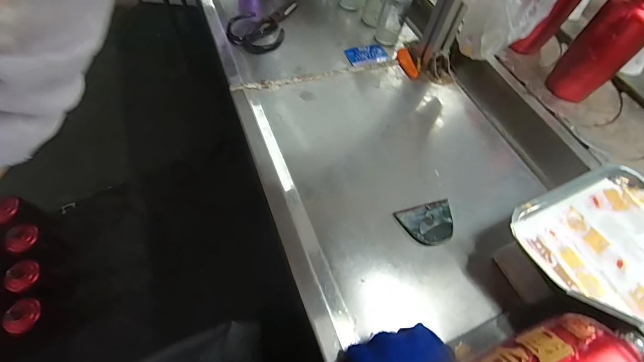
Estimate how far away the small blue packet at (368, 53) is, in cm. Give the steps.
Endpoints: (346, 58), (386, 51)
Physical size: about 8.0 cm
Apparent size = sqrt((386 - 346)^2 + (58 - 51)^2) = 41 px
Focal length: about 310 px
Distance = focal length * physical size / apparent size = 310 * 8.0 / 41 = 60.5 cm
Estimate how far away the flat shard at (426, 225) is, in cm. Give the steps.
Endpoints: (394, 217), (448, 203)
Physical size: about 7.8 cm
Apparent size = sqrt((448 - 394)^2 + (217 - 203)^2) = 56 px
Distance = focal length * physical size / apparent size = 310 * 7.8 / 56 = 43.2 cm
